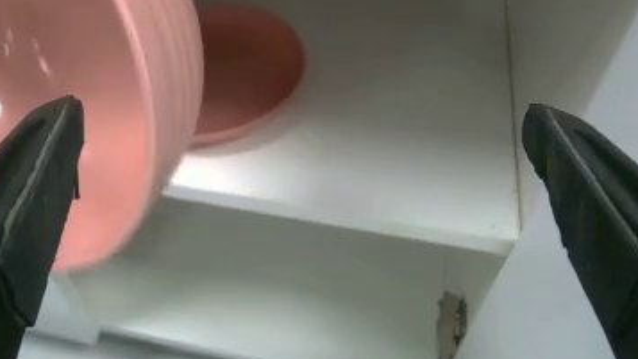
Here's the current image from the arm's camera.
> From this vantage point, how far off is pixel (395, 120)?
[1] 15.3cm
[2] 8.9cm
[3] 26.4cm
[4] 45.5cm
4
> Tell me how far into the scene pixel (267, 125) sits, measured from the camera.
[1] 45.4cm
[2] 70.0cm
1
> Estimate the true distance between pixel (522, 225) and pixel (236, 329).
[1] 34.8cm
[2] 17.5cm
1
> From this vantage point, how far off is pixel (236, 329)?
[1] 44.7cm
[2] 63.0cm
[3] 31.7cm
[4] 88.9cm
2
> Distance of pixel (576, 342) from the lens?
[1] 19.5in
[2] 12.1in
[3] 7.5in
2
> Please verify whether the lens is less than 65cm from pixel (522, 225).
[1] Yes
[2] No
1
